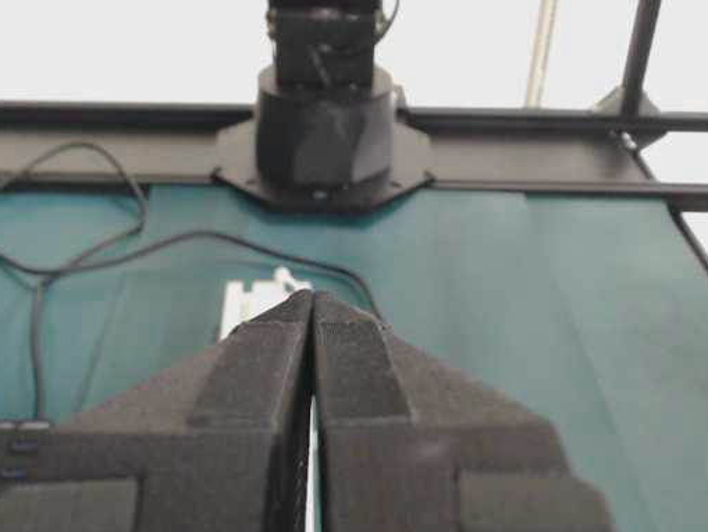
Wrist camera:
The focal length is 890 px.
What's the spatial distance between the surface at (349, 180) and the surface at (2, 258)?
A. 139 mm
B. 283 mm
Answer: B. 283 mm
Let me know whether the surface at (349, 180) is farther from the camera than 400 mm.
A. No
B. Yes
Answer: B. Yes
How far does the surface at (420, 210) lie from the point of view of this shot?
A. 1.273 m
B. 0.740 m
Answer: B. 0.740 m
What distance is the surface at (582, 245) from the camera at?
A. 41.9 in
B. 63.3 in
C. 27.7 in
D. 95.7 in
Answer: C. 27.7 in
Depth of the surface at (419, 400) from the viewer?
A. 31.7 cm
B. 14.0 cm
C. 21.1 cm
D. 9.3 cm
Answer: D. 9.3 cm
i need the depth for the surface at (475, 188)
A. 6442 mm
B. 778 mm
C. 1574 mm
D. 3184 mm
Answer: B. 778 mm
